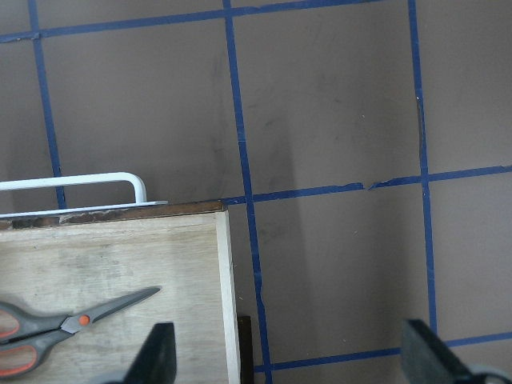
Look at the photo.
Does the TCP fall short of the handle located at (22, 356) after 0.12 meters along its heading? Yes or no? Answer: Yes.
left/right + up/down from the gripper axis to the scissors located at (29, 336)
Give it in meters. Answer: 0.237 left, 0.102 down
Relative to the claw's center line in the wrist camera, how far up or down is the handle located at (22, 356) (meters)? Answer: 0.120 down
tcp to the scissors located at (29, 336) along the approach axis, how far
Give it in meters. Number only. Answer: 0.194
